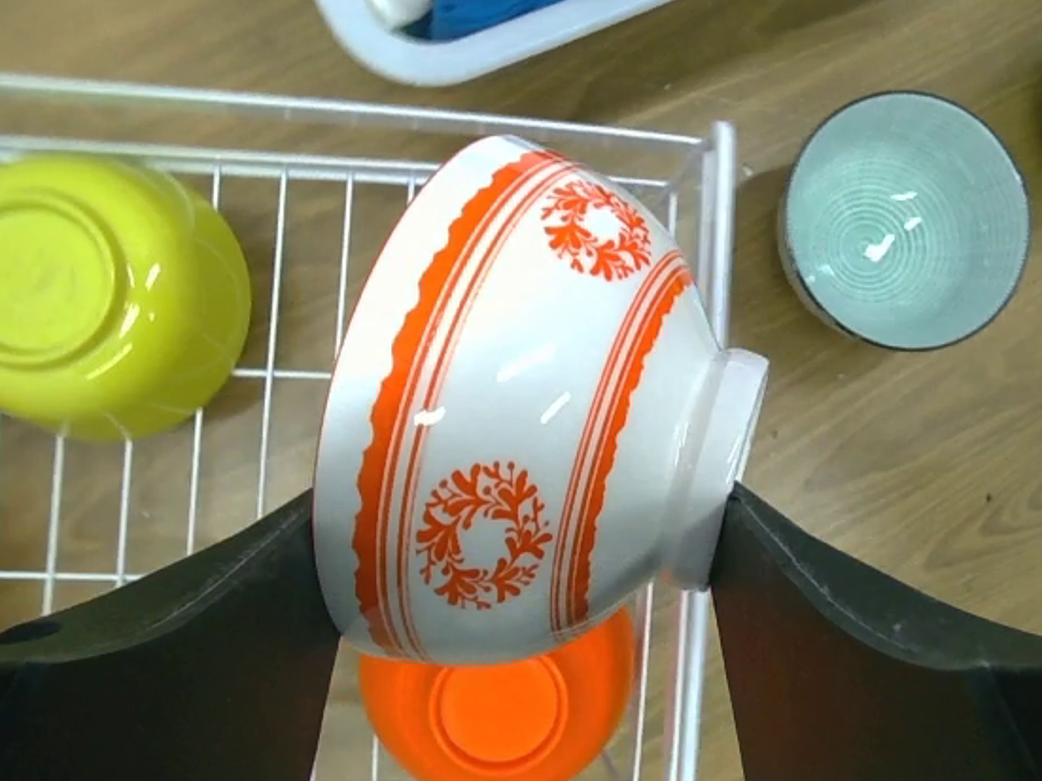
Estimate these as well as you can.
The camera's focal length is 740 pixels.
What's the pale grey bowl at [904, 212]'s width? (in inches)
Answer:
4.3 inches
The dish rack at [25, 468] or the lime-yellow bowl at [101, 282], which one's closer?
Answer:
the lime-yellow bowl
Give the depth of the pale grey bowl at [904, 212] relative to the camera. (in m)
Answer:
0.350 metres
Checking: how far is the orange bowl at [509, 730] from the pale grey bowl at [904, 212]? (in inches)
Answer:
11.4 inches
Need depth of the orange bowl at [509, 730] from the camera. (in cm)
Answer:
25.4 centimetres
